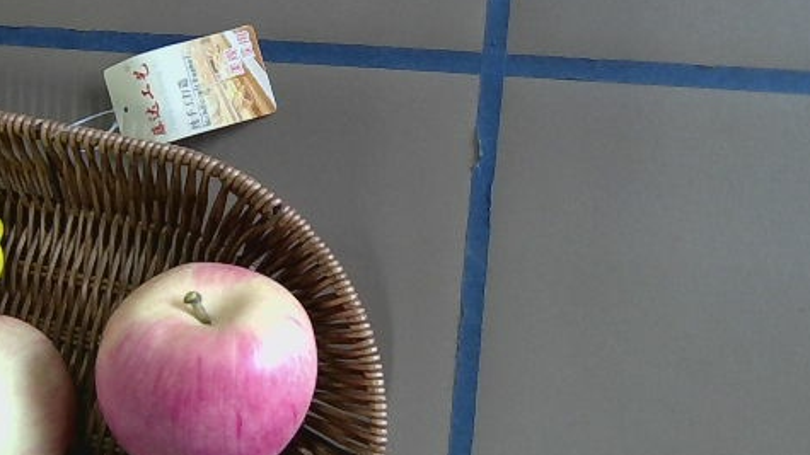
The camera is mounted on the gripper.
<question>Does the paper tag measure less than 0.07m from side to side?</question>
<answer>Yes.</answer>
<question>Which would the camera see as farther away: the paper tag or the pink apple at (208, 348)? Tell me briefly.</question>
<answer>the paper tag</answer>
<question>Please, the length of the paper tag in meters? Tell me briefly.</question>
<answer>0.071m.</answer>
